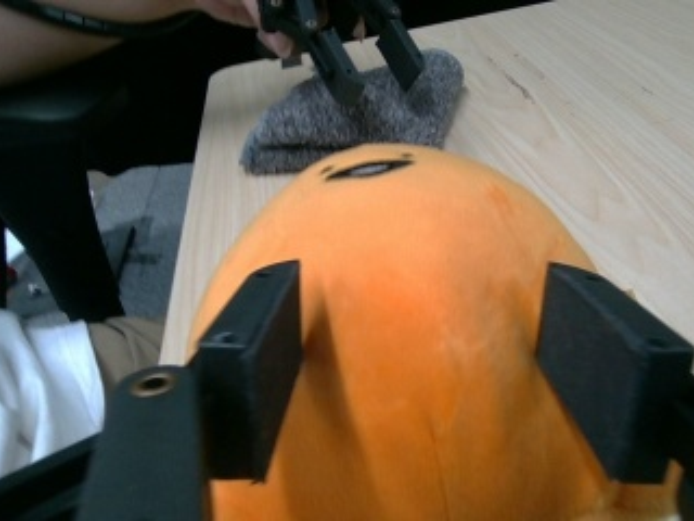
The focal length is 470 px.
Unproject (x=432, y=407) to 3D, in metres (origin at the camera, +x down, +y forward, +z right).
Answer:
(0.027, 0.085, 0.016)

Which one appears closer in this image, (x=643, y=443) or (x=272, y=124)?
(x=643, y=443)

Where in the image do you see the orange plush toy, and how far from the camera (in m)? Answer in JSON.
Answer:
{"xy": [415, 315], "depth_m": 0.091}

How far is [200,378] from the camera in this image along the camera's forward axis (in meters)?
0.068

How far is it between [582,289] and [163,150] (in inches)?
56.91

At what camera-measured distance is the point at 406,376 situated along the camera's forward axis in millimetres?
87

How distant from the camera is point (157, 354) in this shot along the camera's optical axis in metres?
0.344

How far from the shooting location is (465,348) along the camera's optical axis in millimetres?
88

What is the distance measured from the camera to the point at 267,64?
0.496 metres

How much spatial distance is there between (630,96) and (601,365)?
0.339 m

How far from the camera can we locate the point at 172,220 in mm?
1490

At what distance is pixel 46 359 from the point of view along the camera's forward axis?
334mm

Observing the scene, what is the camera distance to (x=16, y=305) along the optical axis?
129.5 cm

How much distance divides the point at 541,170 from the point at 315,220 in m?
0.221

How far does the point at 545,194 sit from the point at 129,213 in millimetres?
1523

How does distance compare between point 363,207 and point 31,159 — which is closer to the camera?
point 363,207

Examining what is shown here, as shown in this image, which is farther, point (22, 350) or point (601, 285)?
point (22, 350)

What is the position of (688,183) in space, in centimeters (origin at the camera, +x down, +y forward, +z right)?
(-4.4, 25.8, 19.6)
